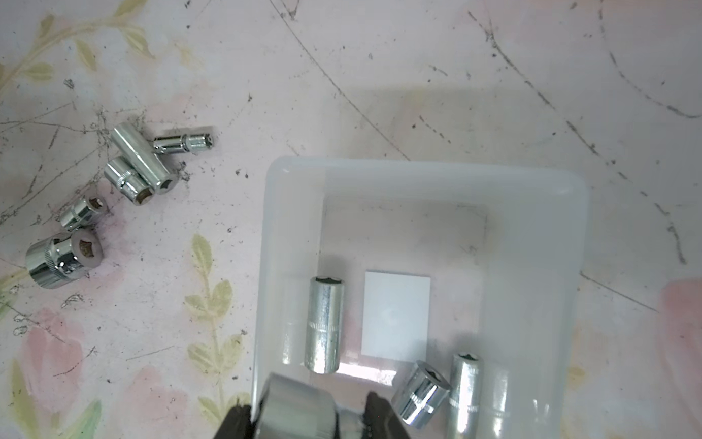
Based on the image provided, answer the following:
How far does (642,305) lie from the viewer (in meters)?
0.19

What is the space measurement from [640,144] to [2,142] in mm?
410

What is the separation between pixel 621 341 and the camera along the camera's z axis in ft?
0.62

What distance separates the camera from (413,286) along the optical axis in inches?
7.75

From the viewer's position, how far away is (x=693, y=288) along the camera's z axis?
18.6 cm

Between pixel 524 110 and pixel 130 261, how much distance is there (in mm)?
257

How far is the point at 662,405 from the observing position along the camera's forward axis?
0.616 feet

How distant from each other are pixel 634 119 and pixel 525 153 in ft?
0.16

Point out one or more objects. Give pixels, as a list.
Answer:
- box (566, 294)

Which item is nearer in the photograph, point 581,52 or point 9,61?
point 581,52

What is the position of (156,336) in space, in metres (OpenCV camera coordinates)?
(-0.135, 0.076, 0.218)

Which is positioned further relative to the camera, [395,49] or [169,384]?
[169,384]

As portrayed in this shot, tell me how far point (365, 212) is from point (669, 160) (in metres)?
0.14

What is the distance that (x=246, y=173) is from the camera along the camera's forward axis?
20.9 cm

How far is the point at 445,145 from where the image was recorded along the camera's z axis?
196 millimetres

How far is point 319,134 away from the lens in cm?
20.3

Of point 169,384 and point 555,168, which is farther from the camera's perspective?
point 169,384

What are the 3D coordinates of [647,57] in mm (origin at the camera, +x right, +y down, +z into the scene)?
(139, -71, 185)
